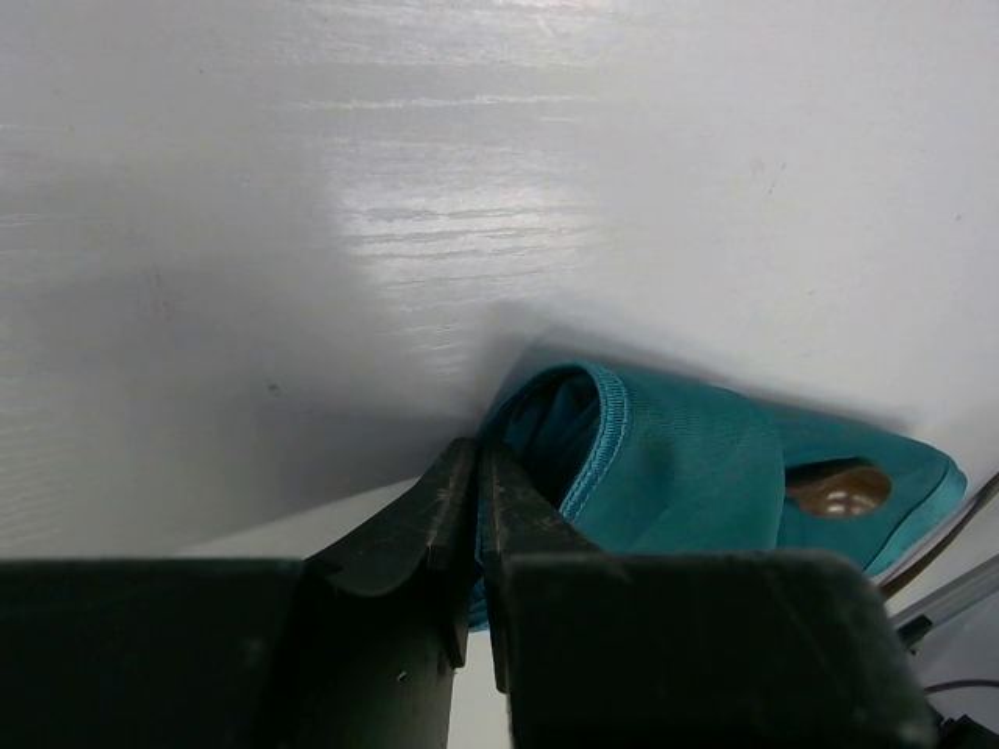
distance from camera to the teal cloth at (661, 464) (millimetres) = 166
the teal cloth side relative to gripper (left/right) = right
